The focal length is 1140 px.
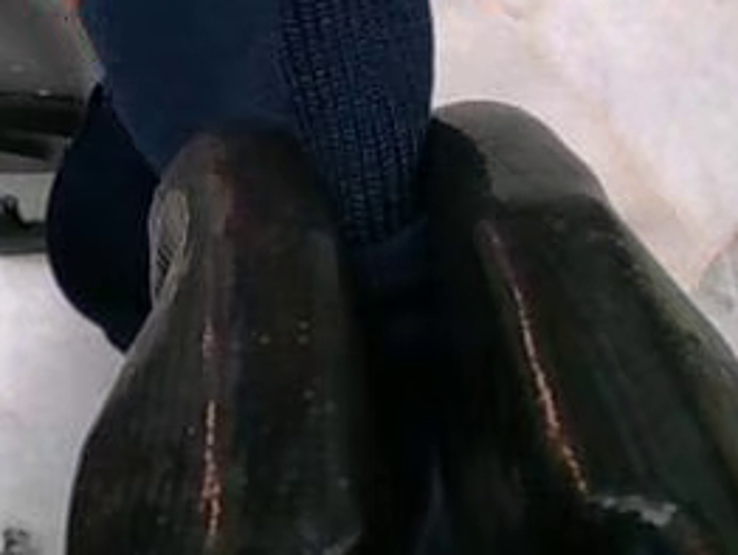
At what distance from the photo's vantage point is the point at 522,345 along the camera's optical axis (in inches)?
2.57

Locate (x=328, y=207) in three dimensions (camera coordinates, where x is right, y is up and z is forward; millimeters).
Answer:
(-3, 5, 77)

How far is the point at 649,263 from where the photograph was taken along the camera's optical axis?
7.1 cm

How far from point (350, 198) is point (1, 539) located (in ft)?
2.385

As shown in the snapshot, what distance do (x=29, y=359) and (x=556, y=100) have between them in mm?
433

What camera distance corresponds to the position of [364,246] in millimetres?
80

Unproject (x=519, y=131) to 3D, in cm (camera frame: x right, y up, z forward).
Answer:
(1.0, 1.0, 8.1)

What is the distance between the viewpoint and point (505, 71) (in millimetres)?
872

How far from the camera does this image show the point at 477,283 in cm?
7.0

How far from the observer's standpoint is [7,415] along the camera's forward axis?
761 millimetres

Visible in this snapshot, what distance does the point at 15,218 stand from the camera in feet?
2.507

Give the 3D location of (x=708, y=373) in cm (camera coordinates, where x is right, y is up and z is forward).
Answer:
(1.9, -0.5, 6.6)

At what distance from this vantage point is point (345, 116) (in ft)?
0.265

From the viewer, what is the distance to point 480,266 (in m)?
0.070
